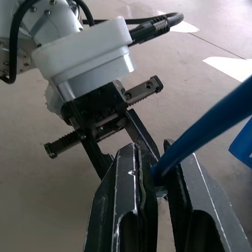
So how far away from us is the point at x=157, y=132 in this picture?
Looking through the camera, the point at x=157, y=132 is about 20.4 centimetres away.
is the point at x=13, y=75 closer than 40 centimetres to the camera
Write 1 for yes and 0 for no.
1
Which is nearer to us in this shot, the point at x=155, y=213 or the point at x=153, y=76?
The point at x=155, y=213 and the point at x=153, y=76 differ in depth, and the closer of them is the point at x=155, y=213.
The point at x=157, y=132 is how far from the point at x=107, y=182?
Straight-line distance, the point at x=107, y=182 to the point at x=157, y=132: 14.2 centimetres.
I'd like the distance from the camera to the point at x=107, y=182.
In this image, the depth of the point at x=107, y=182 is roughly 6.8 centimetres.
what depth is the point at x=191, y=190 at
From where the picture was taken, the point at x=191, y=190 is about 6.1 centimetres away.
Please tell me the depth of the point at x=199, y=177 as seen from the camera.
Relative to the camera, the point at x=199, y=177 sits at a depth of 6.6 centimetres.
